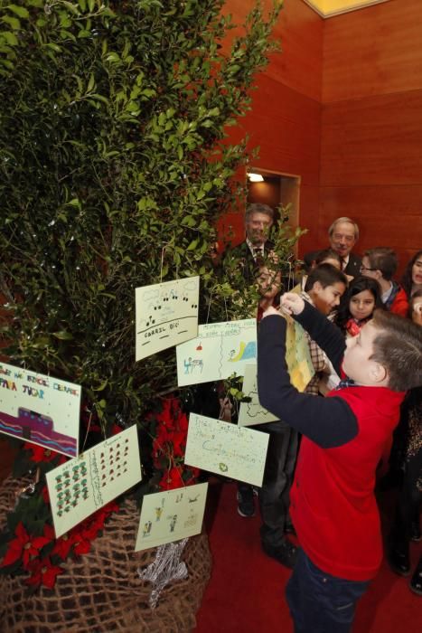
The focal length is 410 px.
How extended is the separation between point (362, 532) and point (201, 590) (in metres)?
0.68

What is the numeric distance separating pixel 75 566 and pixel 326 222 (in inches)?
168

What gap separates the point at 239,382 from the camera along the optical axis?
4.21ft

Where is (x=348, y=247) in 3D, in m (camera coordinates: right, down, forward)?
(1.05, -0.53, 3.16)

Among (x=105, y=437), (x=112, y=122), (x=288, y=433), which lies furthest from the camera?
(x=288, y=433)

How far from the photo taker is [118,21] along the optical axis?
0.91 meters

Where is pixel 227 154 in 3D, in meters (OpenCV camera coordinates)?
(0.04, -0.43, 1.11)

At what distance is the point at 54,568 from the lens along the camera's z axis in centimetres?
113

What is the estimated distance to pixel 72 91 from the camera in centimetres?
90

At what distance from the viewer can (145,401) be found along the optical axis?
1.33 meters

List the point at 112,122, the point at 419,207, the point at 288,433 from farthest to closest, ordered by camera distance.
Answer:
the point at 419,207 > the point at 288,433 > the point at 112,122

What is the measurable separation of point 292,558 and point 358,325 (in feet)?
3.79

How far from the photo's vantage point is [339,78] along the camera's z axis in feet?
14.2

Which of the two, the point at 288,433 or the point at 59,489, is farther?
the point at 288,433

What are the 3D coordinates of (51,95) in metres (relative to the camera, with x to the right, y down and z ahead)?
(-0.33, -0.45, 0.85)

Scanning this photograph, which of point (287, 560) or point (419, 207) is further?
point (419, 207)

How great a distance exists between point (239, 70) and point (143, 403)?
953 mm

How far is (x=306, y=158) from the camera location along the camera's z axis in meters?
4.38

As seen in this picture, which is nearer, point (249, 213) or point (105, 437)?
point (105, 437)

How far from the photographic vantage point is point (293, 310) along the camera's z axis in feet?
4.06

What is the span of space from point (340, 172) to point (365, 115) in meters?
0.59

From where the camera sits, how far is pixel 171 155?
987 mm

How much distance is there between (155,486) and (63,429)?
0.45 metres
